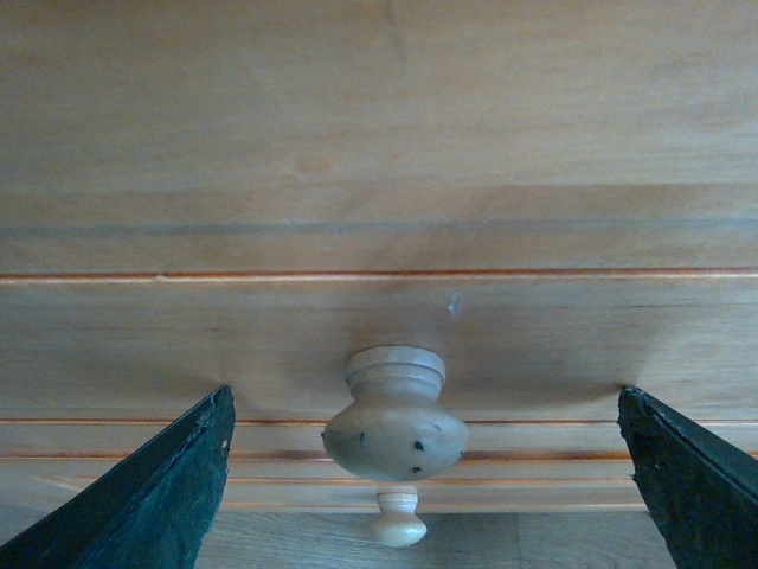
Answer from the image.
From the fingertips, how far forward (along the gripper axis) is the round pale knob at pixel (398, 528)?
The round pale knob at pixel (398, 528) is 4.7 cm ahead.
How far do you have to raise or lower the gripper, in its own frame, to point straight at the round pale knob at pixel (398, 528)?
In gripper coordinates, the vertical correction needed to align with the round pale knob at pixel (398, 528) is 11.9 cm down.
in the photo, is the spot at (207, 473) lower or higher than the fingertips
In the photo, the spot at (207, 473) appears lower than the fingertips.
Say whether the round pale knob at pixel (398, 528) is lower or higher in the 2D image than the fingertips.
In the 2D image, the round pale knob at pixel (398, 528) appears lower than the fingertips.
